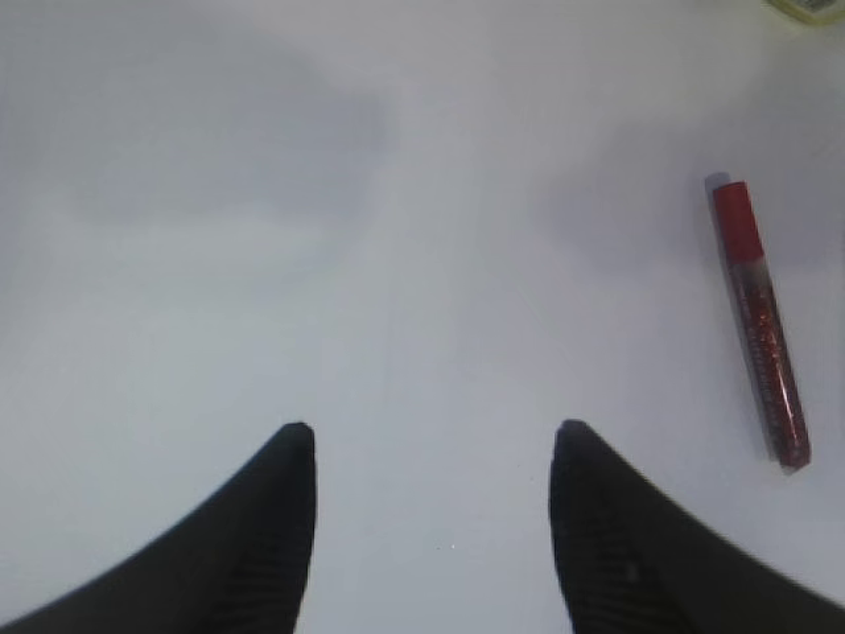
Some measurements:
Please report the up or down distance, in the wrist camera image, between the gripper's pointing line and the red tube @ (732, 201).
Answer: 12 mm up.
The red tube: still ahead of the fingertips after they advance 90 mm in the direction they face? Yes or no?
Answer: Yes.
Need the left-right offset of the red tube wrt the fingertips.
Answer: 123 mm right.
